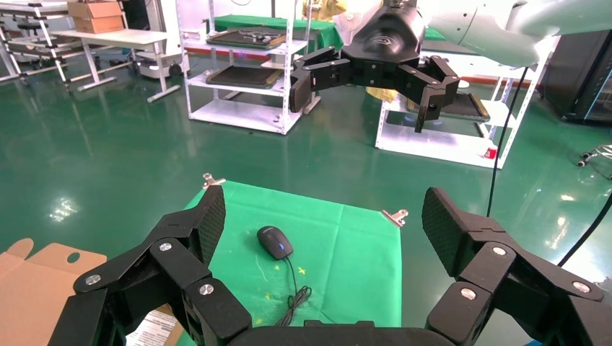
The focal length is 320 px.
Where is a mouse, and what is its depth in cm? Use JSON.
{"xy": [275, 243], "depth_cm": 71.2}
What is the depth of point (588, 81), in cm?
293.4
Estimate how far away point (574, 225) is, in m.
1.810
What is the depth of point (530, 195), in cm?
203.7
